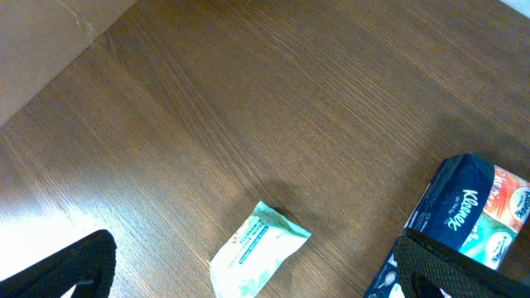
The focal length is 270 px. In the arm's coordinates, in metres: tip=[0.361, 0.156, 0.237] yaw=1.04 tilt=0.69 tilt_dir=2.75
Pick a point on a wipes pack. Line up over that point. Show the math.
Wipes pack: pixel (267, 238)
Going straight down, the gripper lands at: (284, 222)
Gap right in the image ≈ -0.018 m
Gap up in the image ≈ -0.016 m
Image right, in the arm's axes = (cos(yaw), sin(yaw)) = (cos(1.04), sin(1.04)) = (0.506, 0.862)
Image up, in the arm's axes = (-sin(yaw), cos(yaw)) = (-0.862, 0.506)
Move = gap right × image right + gap up × image up = -0.018 × (0.506, 0.862) + (-0.016) × (-0.862, 0.506) = (0.005, -0.024) m
Goal = tip + move = (0.361, 0.156) + (0.005, -0.024) = (0.366, 0.132) m
Length of the move = √(0.005² + (-0.024)²) = 0.025 m
Already lined up (within 0.02 m)? 0.025 ≥ 0.02, so no
